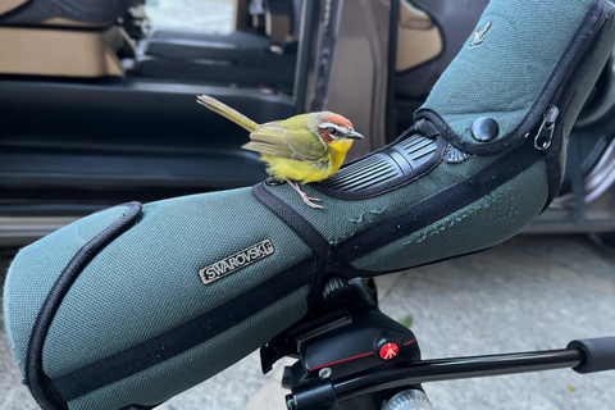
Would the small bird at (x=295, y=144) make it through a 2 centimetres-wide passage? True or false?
false
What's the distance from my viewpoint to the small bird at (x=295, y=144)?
around 45.8 centimetres
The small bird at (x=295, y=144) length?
around 11.2 centimetres
